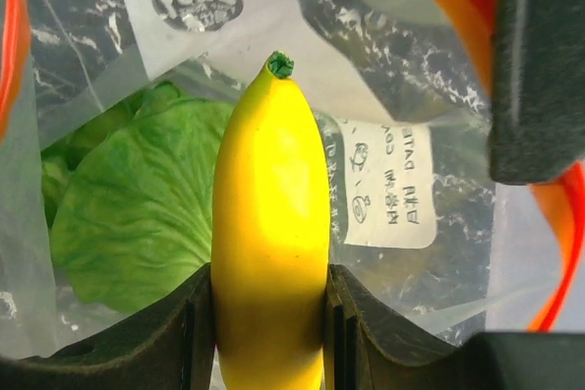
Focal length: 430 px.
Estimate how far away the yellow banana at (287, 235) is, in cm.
11.5
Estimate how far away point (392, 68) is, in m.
0.500
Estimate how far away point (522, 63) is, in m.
0.079
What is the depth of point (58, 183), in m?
0.255
